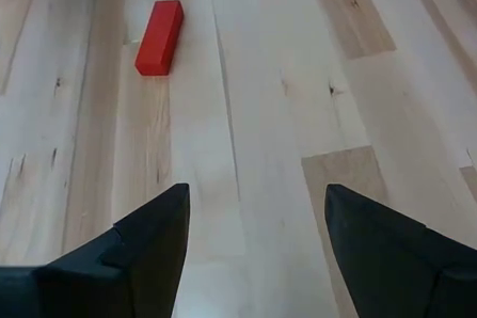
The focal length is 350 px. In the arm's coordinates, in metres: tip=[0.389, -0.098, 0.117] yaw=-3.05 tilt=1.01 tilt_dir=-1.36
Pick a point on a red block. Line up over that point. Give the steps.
Red block: at (159, 37)
Going straight down, the gripper lands at: (284, 285)
Gap right in the picture ≈ -0.081 m
Gap up in the picture ≈ 0.190 m
Picture right, in the arm's axes = (cos(yaw), sin(yaw)) = (cos(-3.05), sin(-3.05)) = (-0.996, -0.091)
Picture up, in the arm's axes = (-sin(yaw), cos(yaw)) = (0.091, -0.996)
Move = gap right * picture right + gap up * picture up = -0.081 * (-0.996, -0.091) + 0.190 * (0.091, -0.996) = (0.098, -0.182) m
Target = tip + move = (0.389, -0.098) + (0.098, -0.182) = (0.487, -0.280) m
Distance to move = sqrt(0.098^2 + (-0.182)^2) = 0.207 m
Lined up already (within 0.02 m)? 0.207 >= 0.02, so no
